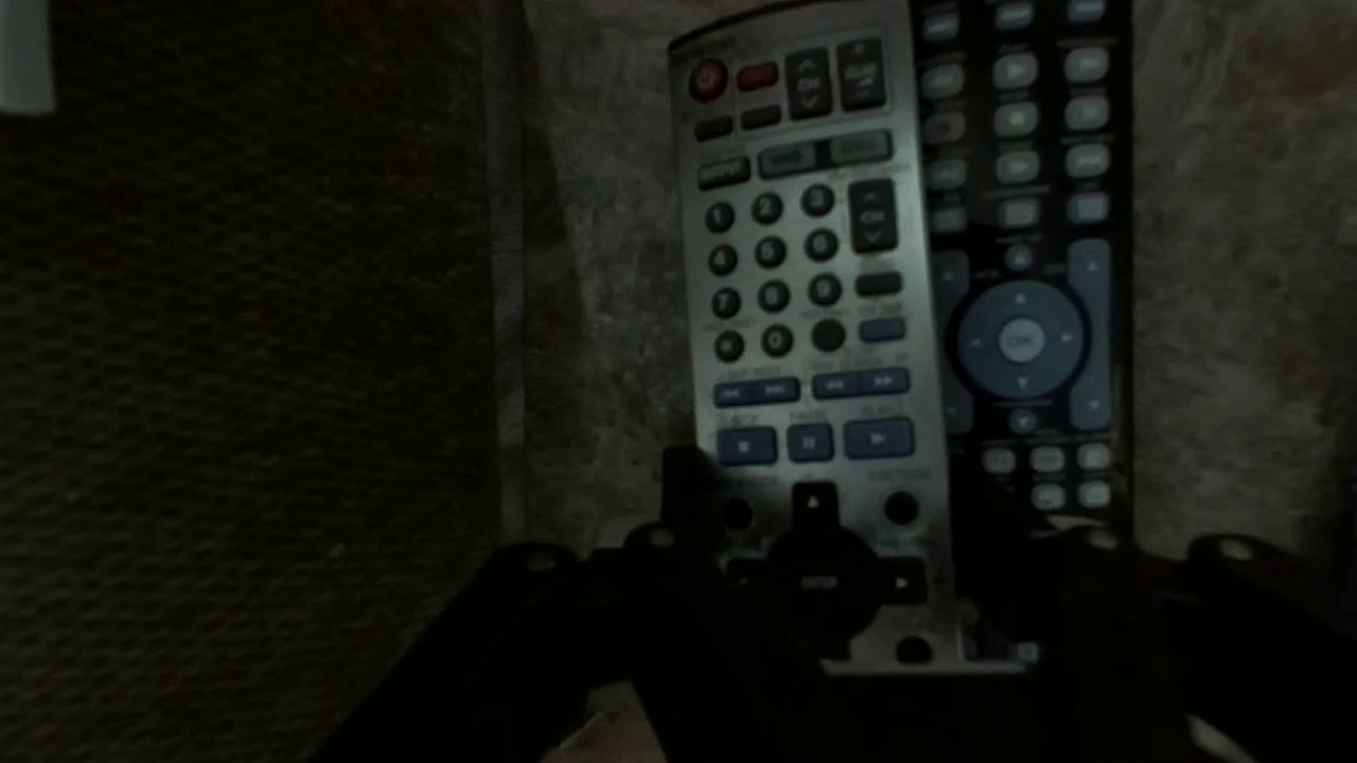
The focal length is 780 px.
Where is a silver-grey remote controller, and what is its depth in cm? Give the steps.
Location: (817, 388)
Endpoints: (691, 351), (934, 330)
Size in the image = √((934 - 691)² + (351 - 330)²) = 244 px
Real size ≈ 4.8 cm
Distance from the camera = focal length · real size / size in the image = 780 · 4.8 / 244 = 15.3 cm
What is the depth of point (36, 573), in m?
0.104
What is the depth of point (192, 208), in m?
0.112
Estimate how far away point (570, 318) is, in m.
0.201
